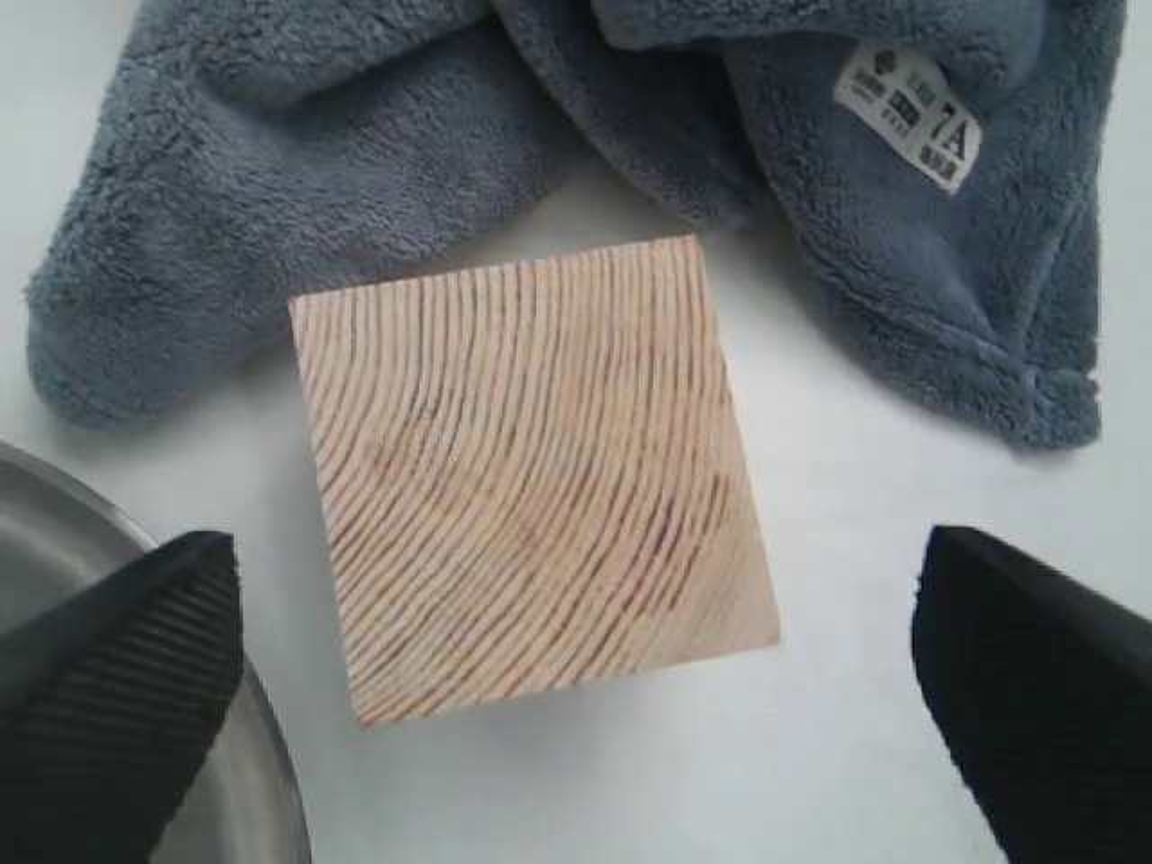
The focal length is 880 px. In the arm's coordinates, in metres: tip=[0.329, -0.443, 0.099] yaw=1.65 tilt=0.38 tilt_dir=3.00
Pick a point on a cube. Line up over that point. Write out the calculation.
Cube: at (531, 476)
Spot straight below the gripper: (562, 571)
Error right in the picture ≈ -0.006 m
Error up in the picture ≈ 0.018 m
Picture right, in the arm's axes = (cos(yaw), sin(yaw)) = (cos(1.65), sin(1.65)) = (-0.079, 0.997)
Picture up, in the arm's axes = (-sin(yaw), cos(yaw)) = (-0.997, -0.079)
Move = error right × picture right + error up × picture up = -0.006 × (-0.079, 0.997) + 0.018 × (-0.997, -0.079) = (-0.017, -0.007) m
Target = tip + move = (0.329, -0.443) + (-0.017, -0.007) = (0.312, -0.450) m
Distance to move = √((-0.017)² + (-0.007)²) = 0.018 m
Lined up before moving (within 0.02 m)? 0.018 < 0.02, so yes
